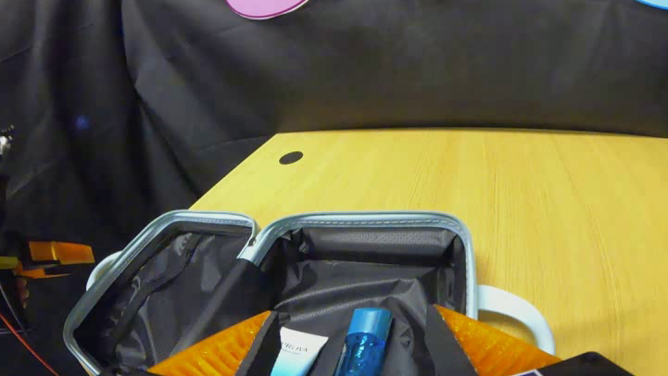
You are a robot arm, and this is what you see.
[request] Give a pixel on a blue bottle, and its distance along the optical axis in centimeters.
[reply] [358, 367], 22 centimetres
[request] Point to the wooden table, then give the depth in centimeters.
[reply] [589, 219], 30 centimetres
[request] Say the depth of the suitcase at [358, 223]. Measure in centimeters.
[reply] 32
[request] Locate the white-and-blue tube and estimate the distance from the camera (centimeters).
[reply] [290, 367], 23 centimetres
